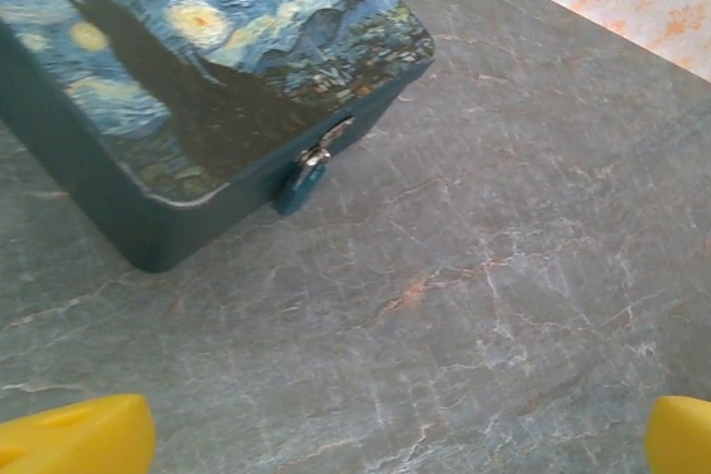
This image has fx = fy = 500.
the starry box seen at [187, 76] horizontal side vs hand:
left
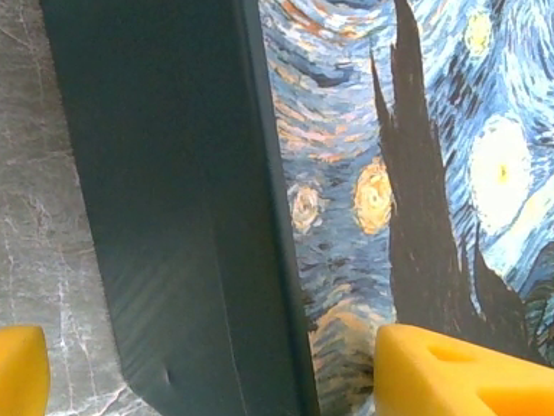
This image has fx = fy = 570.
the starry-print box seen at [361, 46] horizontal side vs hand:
right
